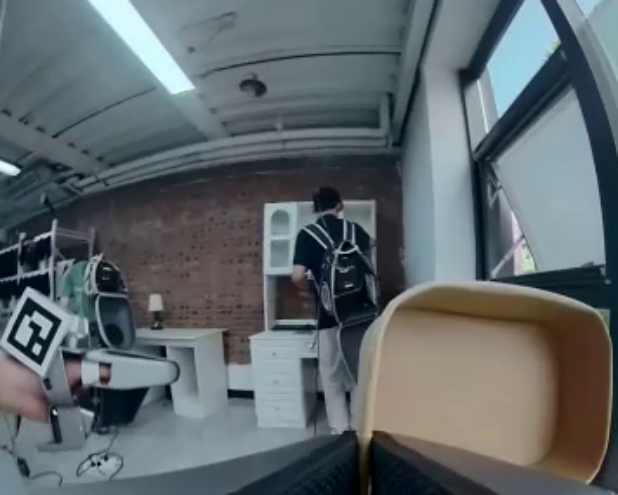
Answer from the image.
estimated 3D distance, the surface at (254, 290) to the surface at (278, 287) (metres): 0.3
the surface at (278, 287) distance to camera (metres): 2.6
the surface at (254, 290) depth from viewpoint (metres): 2.8
the surface at (240, 278) depth value (metres): 2.9
3D dist the surface at (315, 184) to the surface at (384, 160) (metres): 0.8
